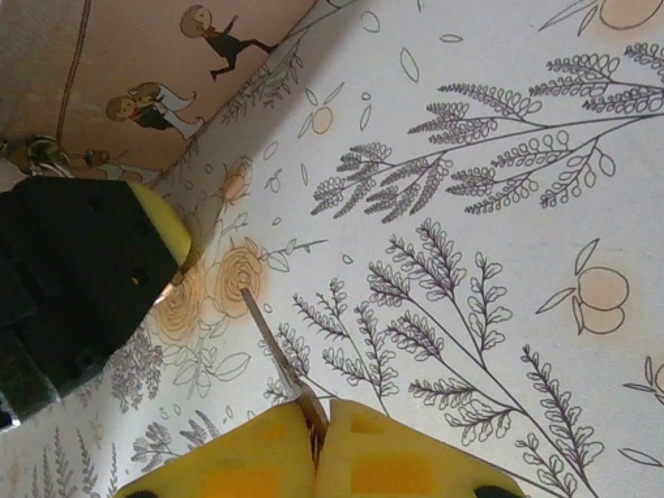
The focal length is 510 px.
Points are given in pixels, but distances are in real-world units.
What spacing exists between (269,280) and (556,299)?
3.72 inches

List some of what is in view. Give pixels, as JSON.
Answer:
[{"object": "key", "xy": [278, 350]}]

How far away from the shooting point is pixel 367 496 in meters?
0.064

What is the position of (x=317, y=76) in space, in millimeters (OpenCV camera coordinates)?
(-5, -59, 173)

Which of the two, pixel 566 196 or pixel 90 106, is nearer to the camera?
pixel 566 196

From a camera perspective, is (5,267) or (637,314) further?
(5,267)

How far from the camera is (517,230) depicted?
119 millimetres

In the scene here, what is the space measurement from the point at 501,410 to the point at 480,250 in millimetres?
36

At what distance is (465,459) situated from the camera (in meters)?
0.072

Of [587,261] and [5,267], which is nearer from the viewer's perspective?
[587,261]

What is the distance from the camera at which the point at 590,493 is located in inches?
4.00

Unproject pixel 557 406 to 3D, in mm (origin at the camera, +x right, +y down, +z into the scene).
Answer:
(47, 33, 108)

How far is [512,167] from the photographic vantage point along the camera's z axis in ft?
0.399

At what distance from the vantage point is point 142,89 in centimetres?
18.2

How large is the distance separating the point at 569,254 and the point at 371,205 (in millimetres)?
57

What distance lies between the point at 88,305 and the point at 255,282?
55 millimetres

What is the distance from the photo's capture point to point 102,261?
15.7 centimetres

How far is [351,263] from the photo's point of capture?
0.151m
